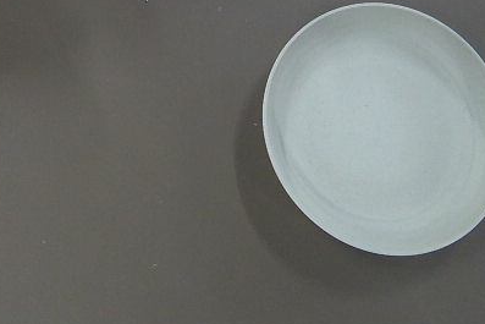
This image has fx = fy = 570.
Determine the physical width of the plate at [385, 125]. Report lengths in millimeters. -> Around 200 millimeters.
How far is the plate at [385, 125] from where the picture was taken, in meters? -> Around 0.460 meters.
